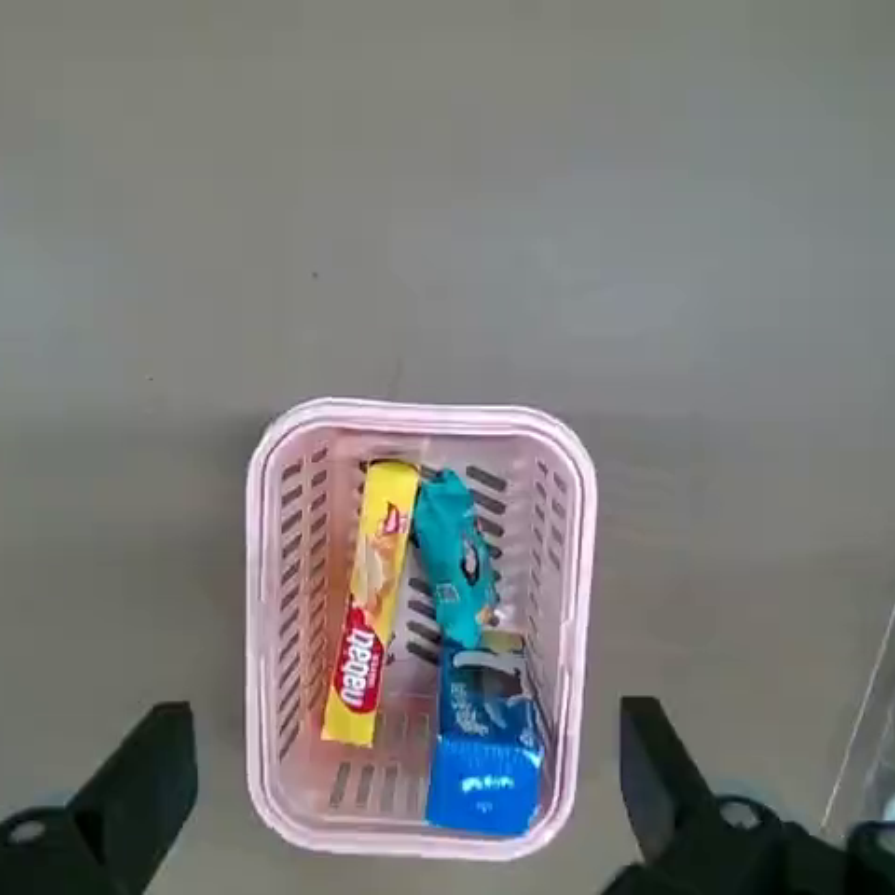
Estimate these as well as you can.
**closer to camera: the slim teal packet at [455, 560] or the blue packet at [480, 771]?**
The blue packet

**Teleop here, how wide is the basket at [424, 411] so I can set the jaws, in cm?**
Approximately 19.8 cm

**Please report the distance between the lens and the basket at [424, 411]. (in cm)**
Approximately 40.4 cm

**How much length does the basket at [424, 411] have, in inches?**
Approximately 11.0 in

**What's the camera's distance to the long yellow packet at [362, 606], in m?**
Approximately 0.478 m

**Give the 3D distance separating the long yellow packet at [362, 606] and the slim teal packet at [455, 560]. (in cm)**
Approximately 7.9 cm

